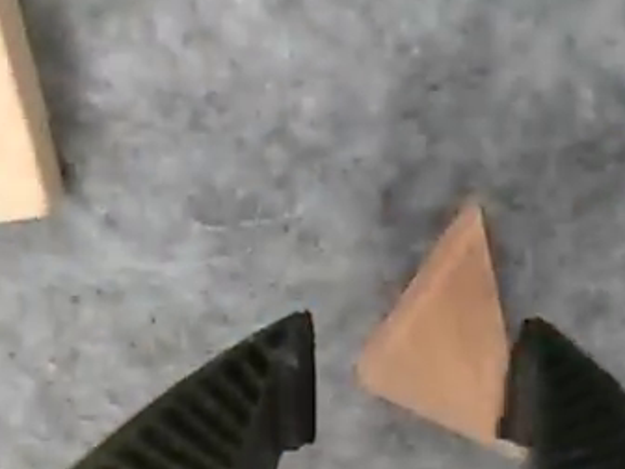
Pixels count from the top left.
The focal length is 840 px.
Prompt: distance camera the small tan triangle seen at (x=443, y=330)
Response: The distance from the camera to the small tan triangle seen at (x=443, y=330) is 5.2 in.

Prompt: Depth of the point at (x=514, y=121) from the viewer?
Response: The picture puts the point at (x=514, y=121) at a depth of 4.9 in.

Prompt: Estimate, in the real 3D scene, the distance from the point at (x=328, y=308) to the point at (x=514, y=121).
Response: The distance from the point at (x=328, y=308) to the point at (x=514, y=121) is 1.7 in.

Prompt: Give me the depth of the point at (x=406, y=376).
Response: Measured from the camera, the point at (x=406, y=376) is 5.3 in away.

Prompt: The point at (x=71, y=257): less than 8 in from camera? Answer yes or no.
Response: yes

